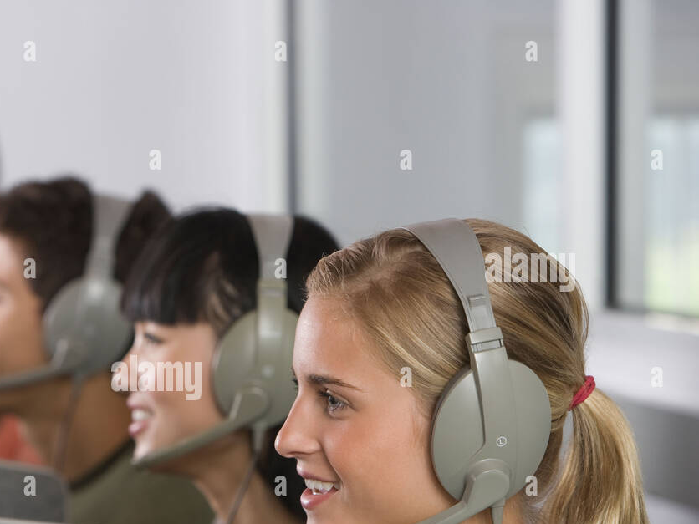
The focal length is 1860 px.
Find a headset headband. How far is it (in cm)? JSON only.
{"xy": [105, 235], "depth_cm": 206.5}
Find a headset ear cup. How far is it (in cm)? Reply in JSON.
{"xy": [471, 428], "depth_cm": 121.6}
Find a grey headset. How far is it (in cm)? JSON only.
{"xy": [472, 407], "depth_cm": 121.6}
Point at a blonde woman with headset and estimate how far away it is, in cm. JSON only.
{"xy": [415, 519], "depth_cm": 125.5}
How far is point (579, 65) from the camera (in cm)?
206.8
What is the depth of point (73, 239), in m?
2.17
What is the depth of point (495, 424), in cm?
121.1
